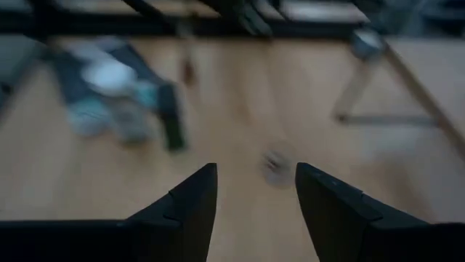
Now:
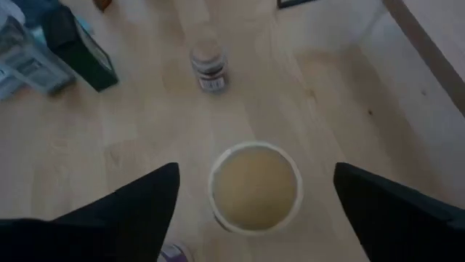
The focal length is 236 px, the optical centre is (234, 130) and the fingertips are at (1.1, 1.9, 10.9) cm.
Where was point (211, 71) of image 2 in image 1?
[277, 163]
